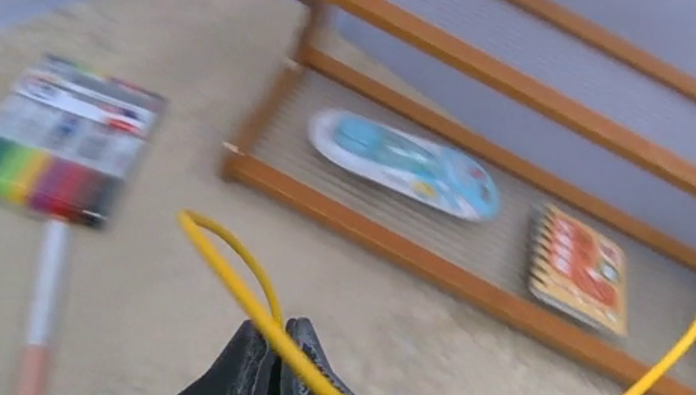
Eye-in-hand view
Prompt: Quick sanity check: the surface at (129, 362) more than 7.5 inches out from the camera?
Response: yes

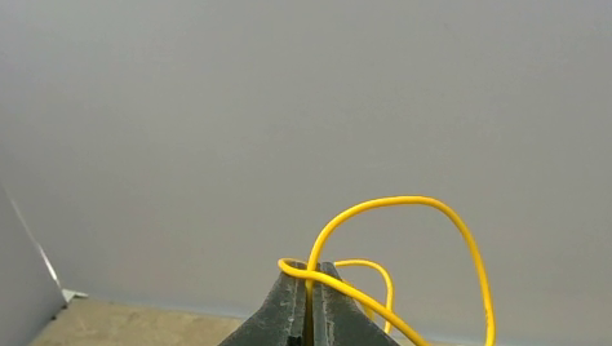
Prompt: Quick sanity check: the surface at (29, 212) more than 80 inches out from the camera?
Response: no

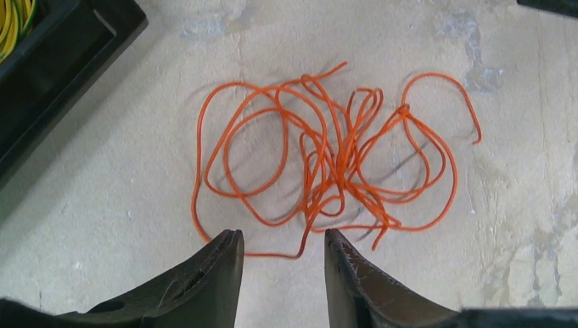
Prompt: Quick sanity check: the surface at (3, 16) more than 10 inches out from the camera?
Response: no

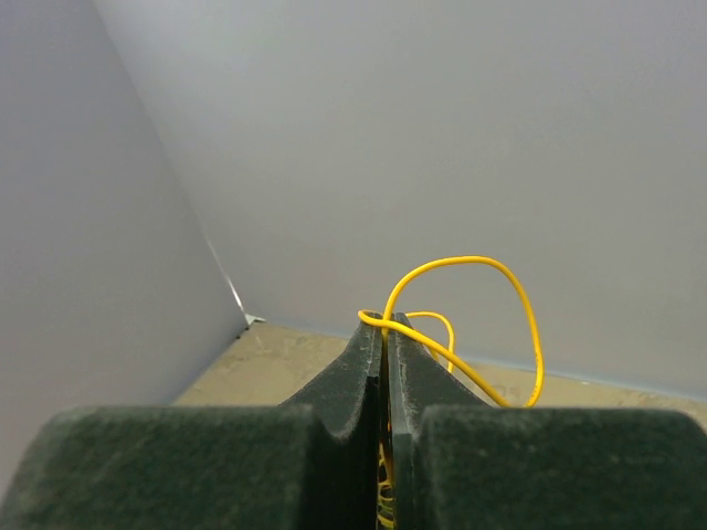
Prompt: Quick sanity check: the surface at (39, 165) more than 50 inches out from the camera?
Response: no

